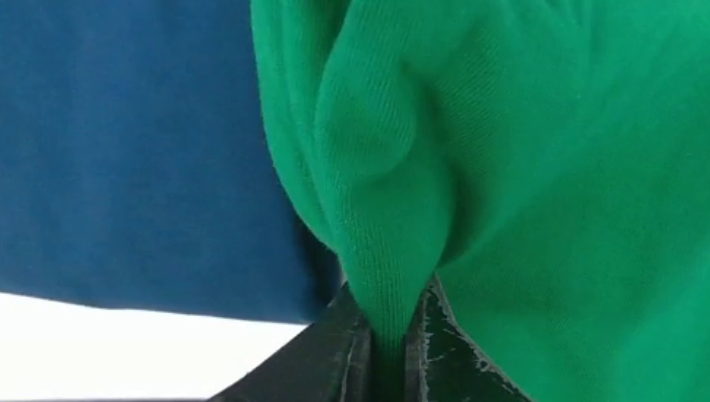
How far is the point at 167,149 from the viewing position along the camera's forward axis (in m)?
0.23

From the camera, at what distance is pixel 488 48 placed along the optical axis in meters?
0.12

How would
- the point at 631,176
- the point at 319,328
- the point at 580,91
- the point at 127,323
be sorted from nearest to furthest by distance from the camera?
the point at 319,328, the point at 580,91, the point at 631,176, the point at 127,323

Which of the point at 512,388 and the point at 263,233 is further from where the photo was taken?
the point at 263,233

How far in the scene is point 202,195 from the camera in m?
0.23

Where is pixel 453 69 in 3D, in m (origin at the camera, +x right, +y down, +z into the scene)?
(0.018, -0.024, 0.115)

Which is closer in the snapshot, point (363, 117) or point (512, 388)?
point (512, 388)

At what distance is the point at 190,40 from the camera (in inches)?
8.57

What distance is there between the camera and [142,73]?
226 mm

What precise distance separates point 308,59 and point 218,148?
11.1 cm

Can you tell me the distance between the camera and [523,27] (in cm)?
11.6

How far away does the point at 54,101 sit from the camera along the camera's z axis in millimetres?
248

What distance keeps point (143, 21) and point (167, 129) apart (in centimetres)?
3.8

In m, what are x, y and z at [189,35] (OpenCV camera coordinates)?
(-0.055, -0.056, 0.218)

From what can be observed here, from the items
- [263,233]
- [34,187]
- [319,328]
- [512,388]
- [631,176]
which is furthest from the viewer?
[34,187]

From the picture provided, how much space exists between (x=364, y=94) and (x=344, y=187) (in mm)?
17

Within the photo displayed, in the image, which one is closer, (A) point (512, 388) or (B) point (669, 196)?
(A) point (512, 388)

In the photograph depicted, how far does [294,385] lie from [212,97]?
6.06 inches

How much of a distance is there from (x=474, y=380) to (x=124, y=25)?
19.2 cm

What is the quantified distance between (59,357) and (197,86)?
184 mm

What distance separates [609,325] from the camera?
0.533 ft

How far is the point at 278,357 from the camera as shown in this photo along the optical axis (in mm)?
94

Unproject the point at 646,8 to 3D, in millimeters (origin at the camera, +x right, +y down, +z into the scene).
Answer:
(64, -43, 130)
